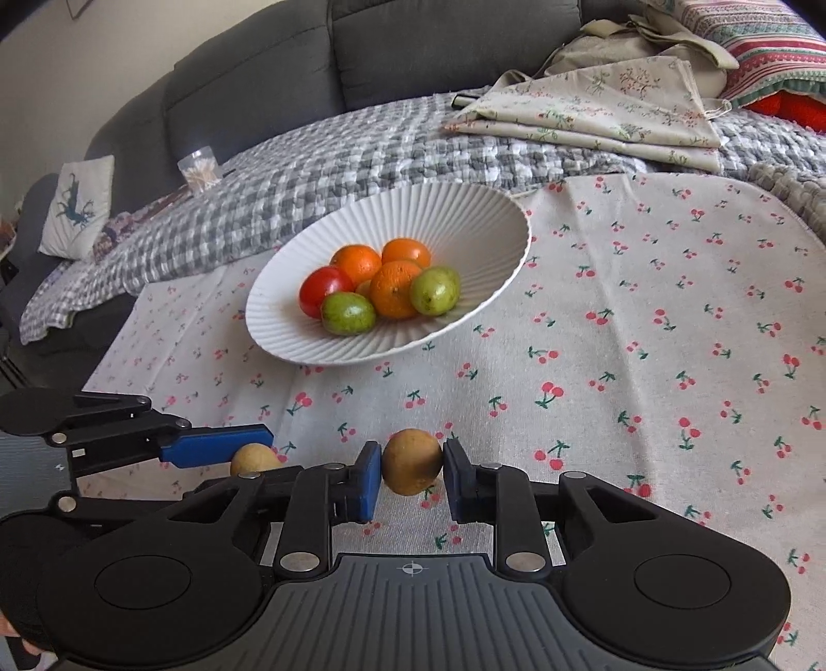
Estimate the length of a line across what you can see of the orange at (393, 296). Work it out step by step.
Actual size: about 3.6 cm
Edge pixels: (391, 318), (397, 260)
Size in the image = sqrt((397 - 391)^2 + (318 - 260)^2) = 58 px
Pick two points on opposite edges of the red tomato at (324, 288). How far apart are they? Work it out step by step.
Actual size: about 3.8 cm
Edge pixels: (300, 308), (344, 272)
Size in the image = sqrt((344 - 300)^2 + (308 - 272)^2) = 57 px
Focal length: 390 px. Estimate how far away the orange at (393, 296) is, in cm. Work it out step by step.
Distance = focal length * actual size / size in the image = 390 * 3.6 / 58 = 24.2 cm
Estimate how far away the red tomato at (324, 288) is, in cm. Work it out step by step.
Distance = focal length * actual size / size in the image = 390 * 3.8 / 57 = 26.0 cm
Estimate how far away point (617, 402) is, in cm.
17.7
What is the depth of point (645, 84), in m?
0.331
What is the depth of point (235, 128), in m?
0.804
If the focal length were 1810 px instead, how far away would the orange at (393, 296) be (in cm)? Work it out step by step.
Distance = focal length * actual size / size in the image = 1810 * 3.6 / 58 = 112.3 cm
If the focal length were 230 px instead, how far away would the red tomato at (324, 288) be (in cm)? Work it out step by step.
Distance = focal length * actual size / size in the image = 230 * 3.8 / 57 = 15.3 cm
